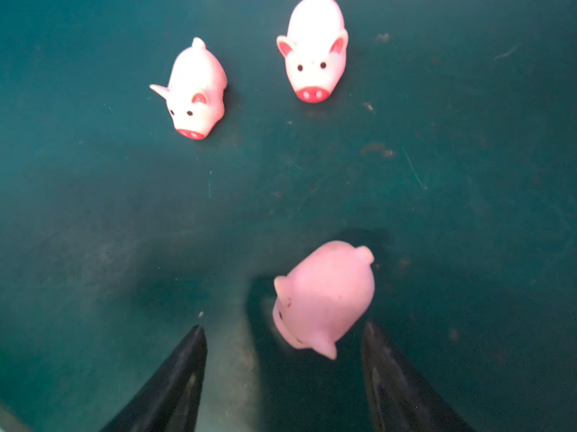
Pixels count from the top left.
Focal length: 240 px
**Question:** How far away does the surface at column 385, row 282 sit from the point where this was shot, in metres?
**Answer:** Somewhere near 0.118 metres.

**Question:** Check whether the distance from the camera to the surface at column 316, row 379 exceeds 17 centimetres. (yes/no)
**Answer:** no

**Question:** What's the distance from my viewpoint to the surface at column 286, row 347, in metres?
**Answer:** 0.124 metres from the camera.

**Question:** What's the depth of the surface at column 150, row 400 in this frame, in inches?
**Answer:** Somewhere near 2.5 inches.

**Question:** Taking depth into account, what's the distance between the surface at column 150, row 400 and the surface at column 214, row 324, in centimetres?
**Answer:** Close to 7.1 centimetres.

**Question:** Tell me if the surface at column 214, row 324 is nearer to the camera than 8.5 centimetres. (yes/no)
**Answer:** no

